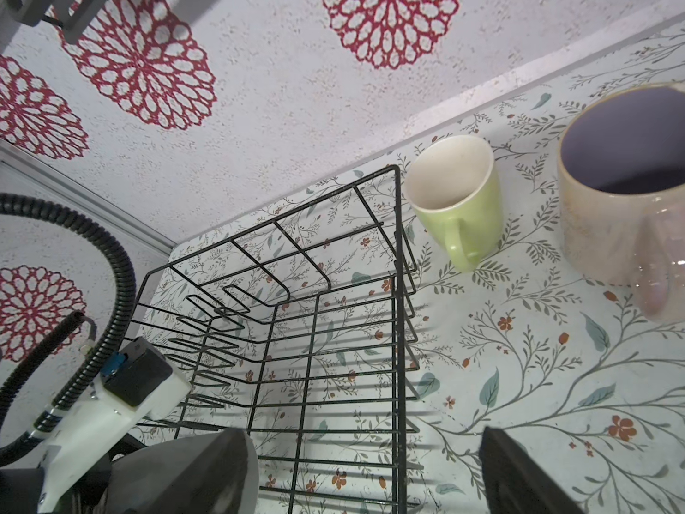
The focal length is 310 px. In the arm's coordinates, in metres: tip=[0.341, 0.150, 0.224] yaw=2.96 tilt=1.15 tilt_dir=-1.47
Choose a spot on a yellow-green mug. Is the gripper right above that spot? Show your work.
Yellow-green mug: pixel (455, 207)
Going straight down, the gripper lands at: (507, 484)
Gap right in the image: about 0.023 m (measured parallel to the ground, though from here the point appears left of the landing spot)
Gap up in the image: about 0.178 m
Image right, in the arm's axes = (cos(yaw), sin(yaw)) = (cos(2.96), sin(2.96)) = (-0.984, 0.181)
Image up, in the arm's axes = (-sin(yaw), cos(yaw)) = (-0.181, -0.984)
Move = gap right * image right + gap up * image up = 0.023 * (-0.984, 0.181) + 0.178 * (-0.181, -0.984) = (-0.055, -0.171) m
Goal = tip + move = (0.341, 0.150) + (-0.055, -0.171) = (0.286, -0.021) m
Length of the move = sqrt((-0.055)^2 + (-0.171)^2) = 0.180 m
Lined up (within 0.02 m)? 0.180 >= 0.02, so no
